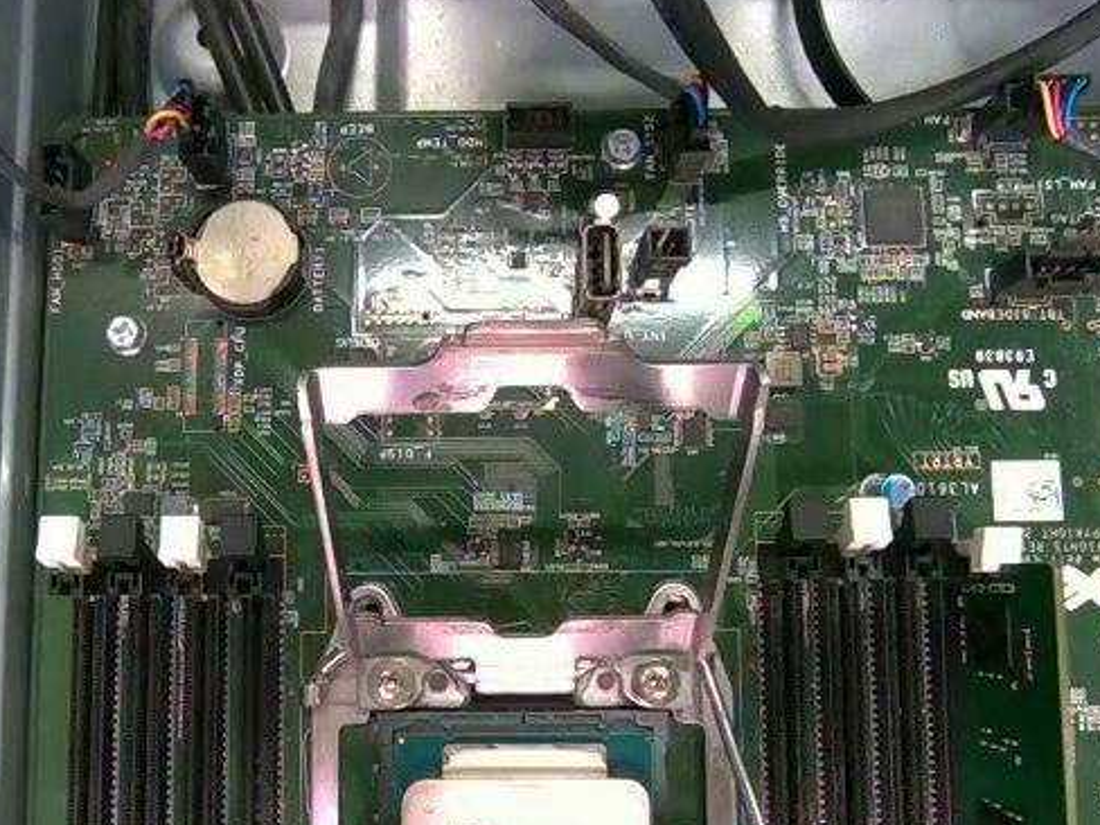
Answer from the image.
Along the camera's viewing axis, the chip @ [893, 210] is 17.0 cm out.
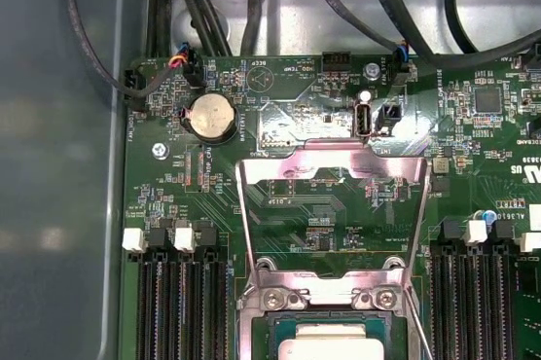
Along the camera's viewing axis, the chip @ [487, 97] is 17.2 cm out.
